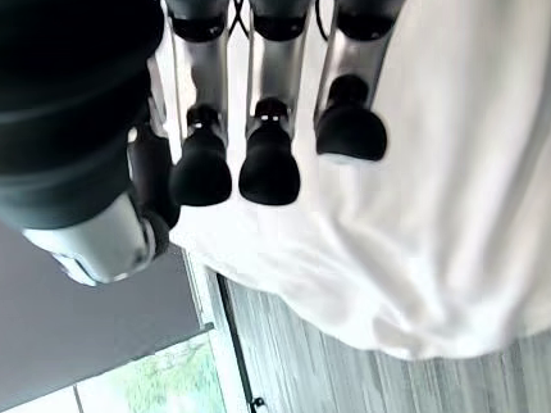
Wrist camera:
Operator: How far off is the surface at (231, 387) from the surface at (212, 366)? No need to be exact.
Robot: That's roughly 16 cm.
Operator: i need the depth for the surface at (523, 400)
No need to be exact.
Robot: About 88 cm from the camera.
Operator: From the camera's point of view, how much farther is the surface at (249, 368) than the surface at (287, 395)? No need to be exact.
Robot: Something like 31 cm.
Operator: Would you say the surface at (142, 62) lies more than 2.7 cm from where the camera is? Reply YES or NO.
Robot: YES.
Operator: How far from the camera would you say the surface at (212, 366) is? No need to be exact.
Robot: About 227 cm.
